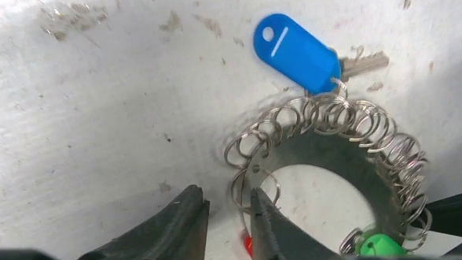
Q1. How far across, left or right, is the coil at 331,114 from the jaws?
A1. Right 0.052 m.

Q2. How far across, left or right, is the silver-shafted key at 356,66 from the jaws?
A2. Right 0.065 m.

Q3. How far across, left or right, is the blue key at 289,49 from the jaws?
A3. Right 0.027 m.

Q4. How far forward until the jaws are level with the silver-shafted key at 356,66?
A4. 0.063 m.

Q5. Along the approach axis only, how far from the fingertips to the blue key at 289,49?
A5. 0.050 m.

